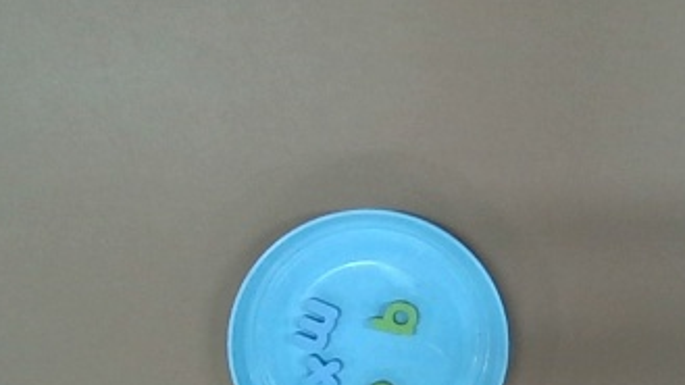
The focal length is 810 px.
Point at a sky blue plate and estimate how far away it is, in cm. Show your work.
Pixel: (369, 344)
Opposite edges: (230, 345), (506, 345)
Size in pixels = 506 - 230 = 276 px
Actual size: about 19.8 cm
Depth = focal length * actual size / size in pixels = 810 * 19.8 / 276 = 58.1 cm
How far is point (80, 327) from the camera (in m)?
0.589
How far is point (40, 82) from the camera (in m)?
0.556
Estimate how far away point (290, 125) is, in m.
0.570
